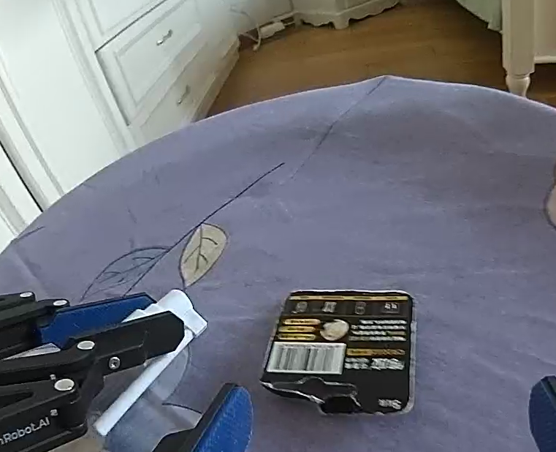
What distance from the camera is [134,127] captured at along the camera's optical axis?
120.6 cm

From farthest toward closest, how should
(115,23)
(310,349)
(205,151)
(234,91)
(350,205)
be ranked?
(234,91)
(115,23)
(205,151)
(350,205)
(310,349)

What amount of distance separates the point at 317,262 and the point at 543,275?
0.356 ft

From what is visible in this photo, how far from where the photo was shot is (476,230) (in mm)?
203

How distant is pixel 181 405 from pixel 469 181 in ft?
0.604

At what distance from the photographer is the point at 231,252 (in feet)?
0.822

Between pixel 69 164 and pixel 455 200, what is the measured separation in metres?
0.896

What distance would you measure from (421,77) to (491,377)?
159.9cm

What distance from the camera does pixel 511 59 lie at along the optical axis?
1.174 m

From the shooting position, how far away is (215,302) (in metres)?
0.226

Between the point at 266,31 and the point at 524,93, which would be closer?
the point at 524,93

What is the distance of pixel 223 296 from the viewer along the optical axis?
0.227 meters

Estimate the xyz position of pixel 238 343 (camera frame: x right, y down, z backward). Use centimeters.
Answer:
(-1.9, 5.2, -20.1)

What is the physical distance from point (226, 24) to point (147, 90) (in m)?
0.996

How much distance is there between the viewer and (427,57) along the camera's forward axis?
1.688 metres

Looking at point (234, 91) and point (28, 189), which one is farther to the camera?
point (234, 91)

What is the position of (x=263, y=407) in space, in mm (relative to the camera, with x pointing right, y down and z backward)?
(-8, 72, -171)

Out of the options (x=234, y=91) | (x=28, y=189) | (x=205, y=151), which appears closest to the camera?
(x=205, y=151)

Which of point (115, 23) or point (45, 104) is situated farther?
point (115, 23)

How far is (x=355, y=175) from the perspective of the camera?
26.3cm

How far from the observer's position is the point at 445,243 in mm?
205

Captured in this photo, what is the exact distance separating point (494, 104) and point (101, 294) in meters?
0.270

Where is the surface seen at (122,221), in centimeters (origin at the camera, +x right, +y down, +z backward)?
(-11.2, -0.5, -30.8)
